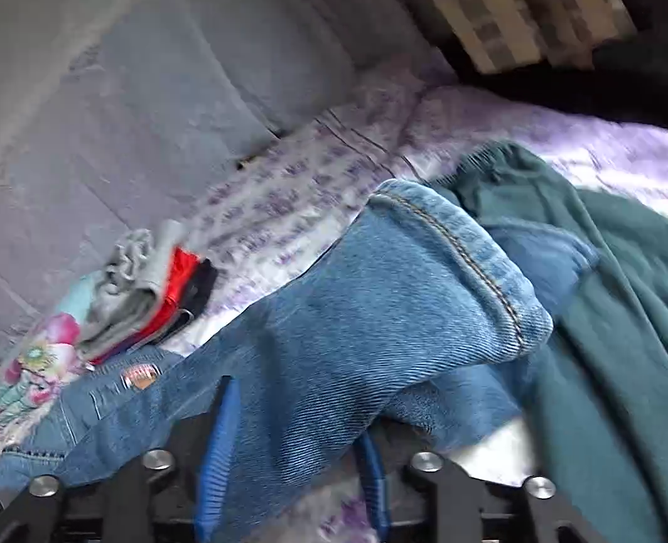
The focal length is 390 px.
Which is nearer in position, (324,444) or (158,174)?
(324,444)

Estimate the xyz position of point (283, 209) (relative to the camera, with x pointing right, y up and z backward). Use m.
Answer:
(-0.096, 0.119, -0.736)

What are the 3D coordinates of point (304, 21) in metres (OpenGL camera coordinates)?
(-0.052, 0.582, -0.760)

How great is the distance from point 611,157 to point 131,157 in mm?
969

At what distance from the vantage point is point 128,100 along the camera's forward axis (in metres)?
0.788

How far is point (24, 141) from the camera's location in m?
0.786

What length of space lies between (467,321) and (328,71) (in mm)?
853

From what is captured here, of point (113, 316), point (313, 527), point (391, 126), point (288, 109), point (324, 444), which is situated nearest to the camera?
point (324, 444)

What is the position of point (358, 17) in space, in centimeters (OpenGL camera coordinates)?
(7.2, 60.0, -77.0)

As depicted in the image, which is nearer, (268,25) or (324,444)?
(324,444)

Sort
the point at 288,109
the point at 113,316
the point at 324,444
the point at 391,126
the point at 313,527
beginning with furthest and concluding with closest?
1. the point at 288,109
2. the point at 391,126
3. the point at 113,316
4. the point at 313,527
5. the point at 324,444

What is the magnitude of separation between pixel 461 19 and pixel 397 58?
29.2 cm

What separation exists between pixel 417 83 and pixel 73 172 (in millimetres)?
887

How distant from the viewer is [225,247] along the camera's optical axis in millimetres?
757

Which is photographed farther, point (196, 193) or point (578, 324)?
point (196, 193)

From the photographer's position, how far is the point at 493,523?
0.064 metres

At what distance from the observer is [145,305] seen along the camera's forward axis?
0.523m

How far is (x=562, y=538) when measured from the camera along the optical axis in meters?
0.053

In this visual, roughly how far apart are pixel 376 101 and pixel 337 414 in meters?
0.754

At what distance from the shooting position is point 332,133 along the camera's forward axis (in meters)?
0.800

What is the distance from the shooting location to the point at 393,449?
0.085 metres

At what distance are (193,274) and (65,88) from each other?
2.311ft

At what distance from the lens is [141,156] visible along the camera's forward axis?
0.846m
